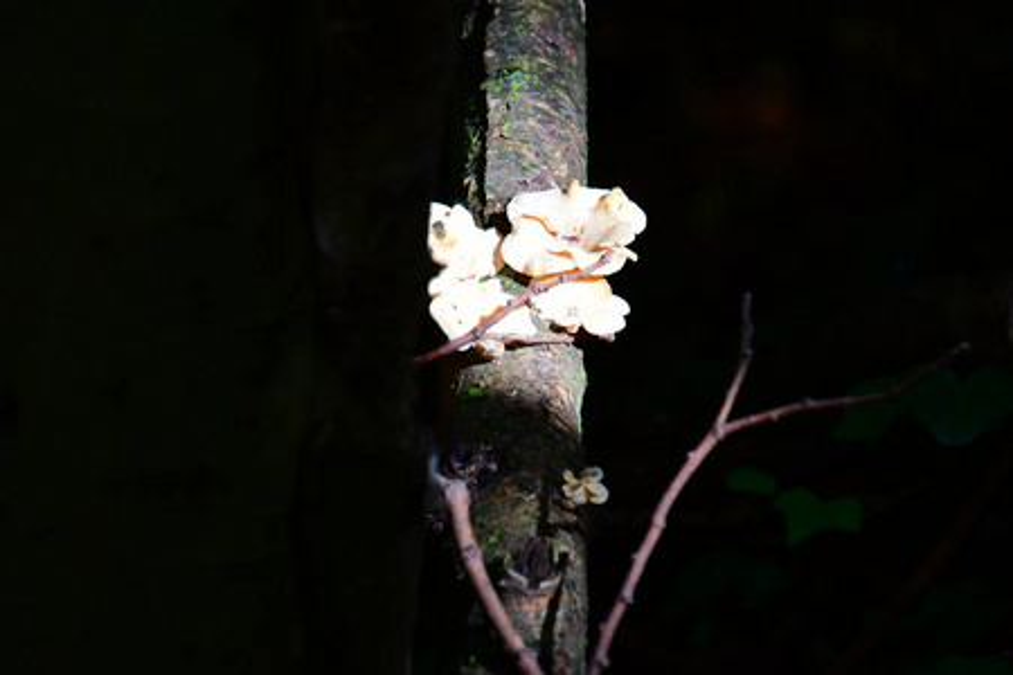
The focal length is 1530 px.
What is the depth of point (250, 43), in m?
0.298
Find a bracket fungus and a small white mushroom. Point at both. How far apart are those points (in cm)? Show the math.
Bracket fungus: pixel (534, 257), depth ≈ 51.7 cm
Small white mushroom: pixel (570, 230), depth ≈ 52.7 cm
Gap in the image plane ≈ 1.6 cm
Depth gap = 52.7 − 51.7 = 1.0 cm
Total distance = √(gap in the image plane² + depth gap²) = √(1.6² + 1.0²) = 1.9 cm
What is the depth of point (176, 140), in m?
0.298
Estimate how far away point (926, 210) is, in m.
0.906
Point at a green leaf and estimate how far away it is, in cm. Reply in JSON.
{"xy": [816, 514], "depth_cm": 71.4}
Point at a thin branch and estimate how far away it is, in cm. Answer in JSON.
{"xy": [512, 307], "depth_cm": 46.0}
